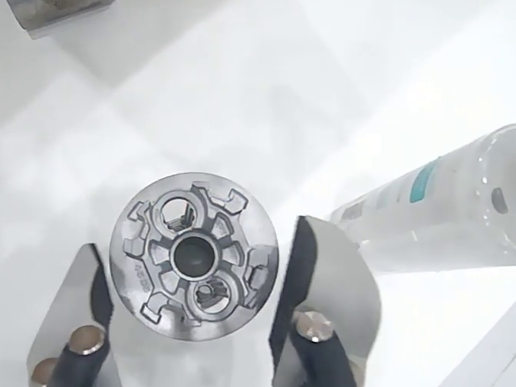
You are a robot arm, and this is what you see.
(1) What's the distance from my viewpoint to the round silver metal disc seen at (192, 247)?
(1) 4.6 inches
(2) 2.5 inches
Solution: (1)
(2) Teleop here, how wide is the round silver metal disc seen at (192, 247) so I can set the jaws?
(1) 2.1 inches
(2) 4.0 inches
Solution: (1)
